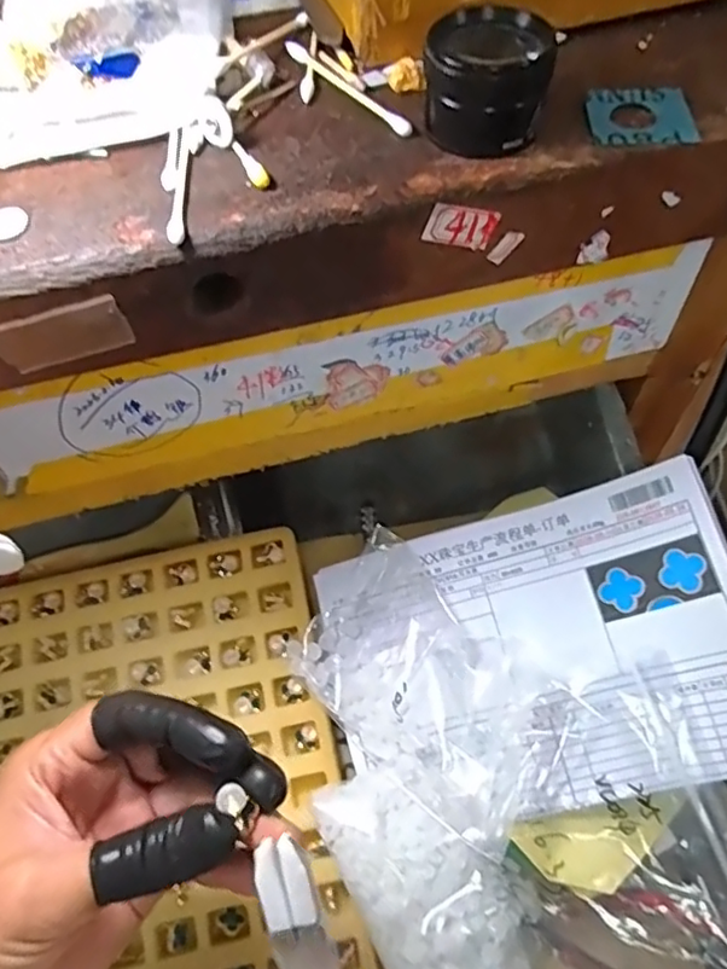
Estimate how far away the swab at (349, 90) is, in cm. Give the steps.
Edge pixels: (285, 41), (412, 134)
Physical size ≈ 5.8 cm
Apparent size = √((412 − 285)² + (134 − 41)²) = 157 px
Focal length ≈ 680 px
Depth = focal length × physical size / apparent size = 680 × 5.8 / 157 = 25.1 cm
